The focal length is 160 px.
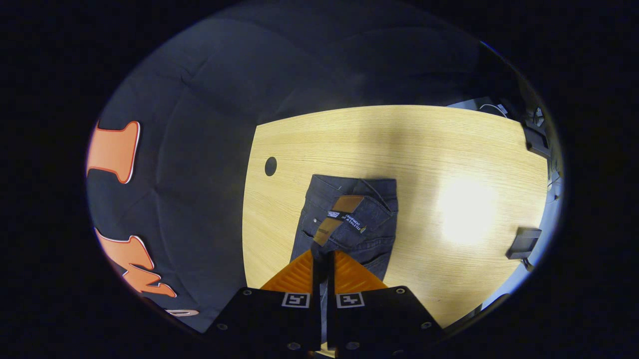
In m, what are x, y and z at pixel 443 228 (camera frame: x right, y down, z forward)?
(0.178, 0.074, 0.174)

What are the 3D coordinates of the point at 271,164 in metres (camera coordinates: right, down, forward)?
(-0.130, -0.059, 0.413)

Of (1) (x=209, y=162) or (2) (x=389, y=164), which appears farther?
(1) (x=209, y=162)

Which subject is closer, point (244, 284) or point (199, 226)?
point (199, 226)

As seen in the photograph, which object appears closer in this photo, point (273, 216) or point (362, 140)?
point (362, 140)

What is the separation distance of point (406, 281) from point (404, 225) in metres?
0.114

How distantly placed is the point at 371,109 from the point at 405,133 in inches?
3.54

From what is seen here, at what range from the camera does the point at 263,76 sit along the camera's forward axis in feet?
0.993

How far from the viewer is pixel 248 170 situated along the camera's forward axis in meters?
0.492

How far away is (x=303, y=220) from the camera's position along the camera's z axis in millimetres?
314

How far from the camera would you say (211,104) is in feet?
1.084

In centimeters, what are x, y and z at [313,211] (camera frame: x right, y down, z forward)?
(-1.3, 5.9, 30.1)

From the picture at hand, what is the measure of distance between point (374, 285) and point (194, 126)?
507 millimetres

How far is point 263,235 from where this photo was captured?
40.9cm

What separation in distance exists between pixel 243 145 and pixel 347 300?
53.5 cm

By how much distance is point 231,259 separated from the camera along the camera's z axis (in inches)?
18.60

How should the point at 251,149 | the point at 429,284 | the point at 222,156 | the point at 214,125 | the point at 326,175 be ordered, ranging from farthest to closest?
the point at 251,149 > the point at 222,156 > the point at 214,125 > the point at 326,175 > the point at 429,284

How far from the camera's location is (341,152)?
0.293 metres

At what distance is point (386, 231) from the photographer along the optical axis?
216 mm

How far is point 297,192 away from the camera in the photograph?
1.129 ft

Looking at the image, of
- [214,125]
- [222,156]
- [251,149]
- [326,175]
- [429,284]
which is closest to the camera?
[429,284]

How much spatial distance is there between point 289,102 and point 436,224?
1.529 ft

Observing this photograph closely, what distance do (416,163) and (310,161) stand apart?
0.209 metres
